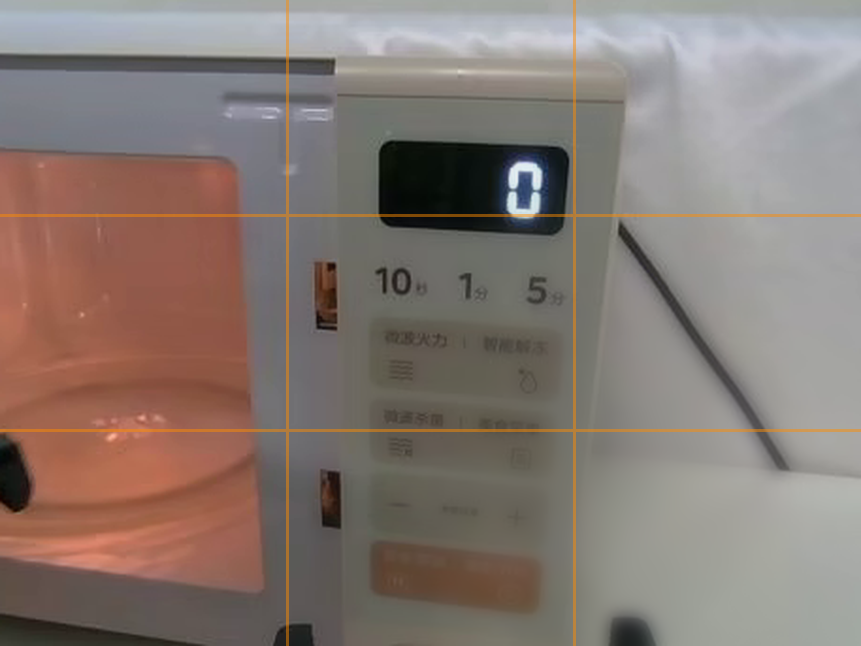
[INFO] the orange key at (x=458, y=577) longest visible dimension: 6 cm
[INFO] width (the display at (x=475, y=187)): 2 cm
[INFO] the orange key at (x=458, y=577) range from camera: 25 cm
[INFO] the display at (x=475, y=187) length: 5 cm
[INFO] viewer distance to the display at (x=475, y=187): 20 cm
